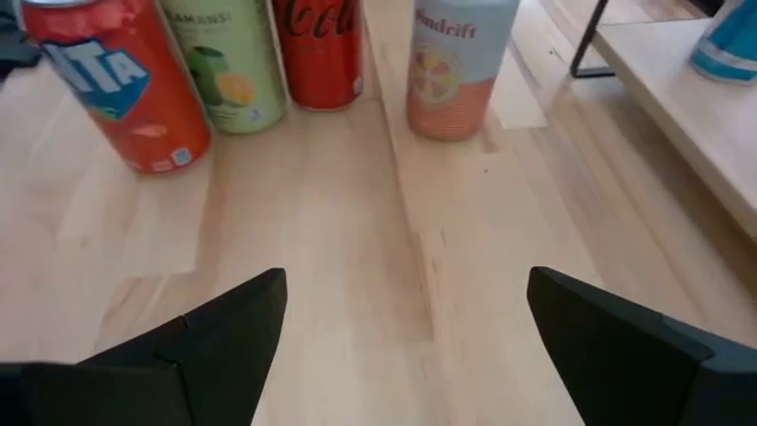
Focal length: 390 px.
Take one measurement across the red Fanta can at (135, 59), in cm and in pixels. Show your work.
Actual span ≈ 6.4 cm
Opposite edges: (80, 101), (168, 35)
Apparent span = √((168 - 80)² + (101 - 35)²) = 110 px
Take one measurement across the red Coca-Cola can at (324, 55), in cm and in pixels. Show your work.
Actual span ≈ 5.9 cm
Opposite edges: (283, 55), (361, 55)
Apparent span = 361 - 283 = 78 px
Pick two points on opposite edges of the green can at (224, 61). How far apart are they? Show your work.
Actual span ≈ 5.8 cm
Opposite edges: (189, 69), (274, 52)
Apparent span = √((274 - 189)² + (69 - 52)²) = 87 px
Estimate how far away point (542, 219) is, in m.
0.263
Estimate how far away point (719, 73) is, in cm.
27.8
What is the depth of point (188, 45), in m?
0.242
